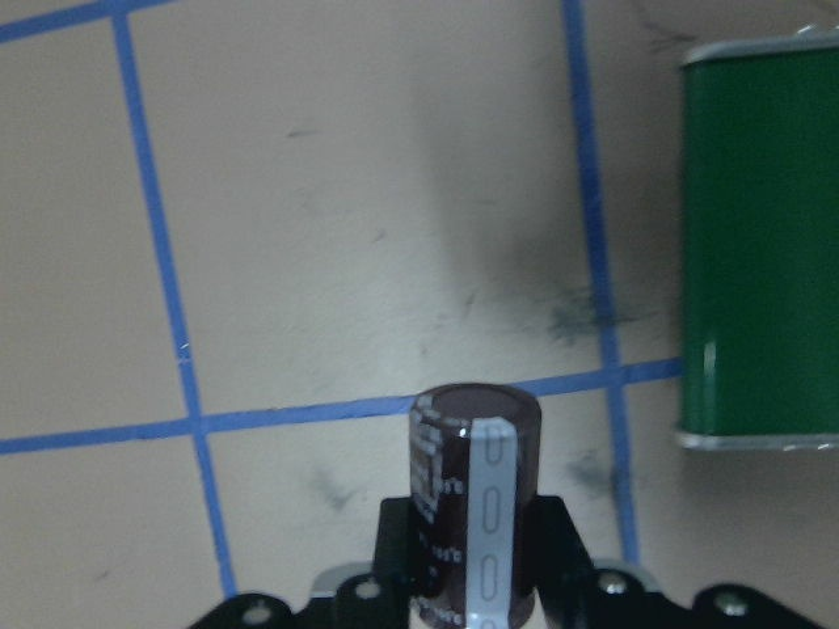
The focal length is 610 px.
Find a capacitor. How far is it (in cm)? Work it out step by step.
Pixel: (473, 431)
Opposite edges: (413, 505), (530, 505)
Apparent size = 530 - 413 = 117 px
True size ~ 2.7 cm
Distance from the camera = focal length * true size / apparent size = 610 * 2.7 / 117 = 14.1 cm
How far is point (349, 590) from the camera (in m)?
0.112
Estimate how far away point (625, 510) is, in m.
0.333
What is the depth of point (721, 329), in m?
0.278
